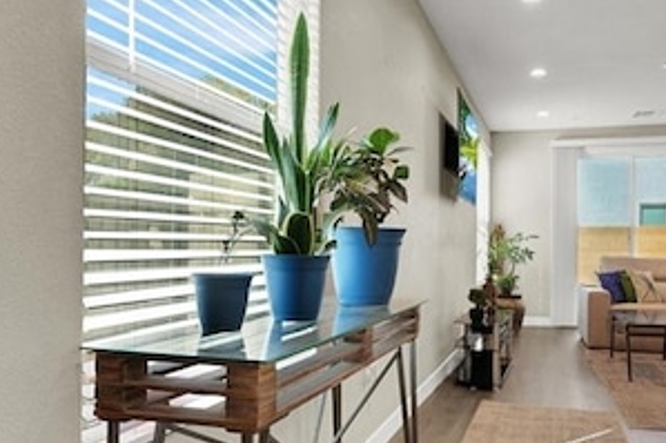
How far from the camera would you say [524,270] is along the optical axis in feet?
27.0

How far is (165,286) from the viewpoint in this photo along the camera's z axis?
159 cm

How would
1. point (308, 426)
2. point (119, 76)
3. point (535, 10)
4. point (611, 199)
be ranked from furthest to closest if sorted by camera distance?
point (611, 199) > point (535, 10) > point (308, 426) > point (119, 76)

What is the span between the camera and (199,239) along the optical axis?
1.73 m

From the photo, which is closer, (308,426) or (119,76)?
(119,76)

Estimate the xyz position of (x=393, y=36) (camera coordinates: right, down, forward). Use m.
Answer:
(0.36, -1.05, 3.42)

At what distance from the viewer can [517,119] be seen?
761 centimetres

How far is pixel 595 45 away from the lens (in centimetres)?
466

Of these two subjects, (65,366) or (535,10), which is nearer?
(65,366)

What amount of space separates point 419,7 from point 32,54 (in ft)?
10.9

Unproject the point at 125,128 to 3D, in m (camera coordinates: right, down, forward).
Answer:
(-0.46, -0.21, 1.46)

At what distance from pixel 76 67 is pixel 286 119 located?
102 centimetres

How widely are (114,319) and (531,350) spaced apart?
5565 millimetres

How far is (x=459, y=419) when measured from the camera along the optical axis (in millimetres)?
3742

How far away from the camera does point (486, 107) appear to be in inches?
277

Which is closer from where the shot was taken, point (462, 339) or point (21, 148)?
point (21, 148)

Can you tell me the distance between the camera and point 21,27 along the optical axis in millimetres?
1137

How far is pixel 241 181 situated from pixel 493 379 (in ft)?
10.6

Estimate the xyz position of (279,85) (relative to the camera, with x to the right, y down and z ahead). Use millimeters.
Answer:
(-174, -484, 2199)

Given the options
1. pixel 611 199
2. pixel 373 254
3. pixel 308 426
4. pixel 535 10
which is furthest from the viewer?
pixel 611 199

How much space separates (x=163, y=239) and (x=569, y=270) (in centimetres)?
749

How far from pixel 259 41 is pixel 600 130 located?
7.07 m

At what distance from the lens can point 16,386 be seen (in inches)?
44.4
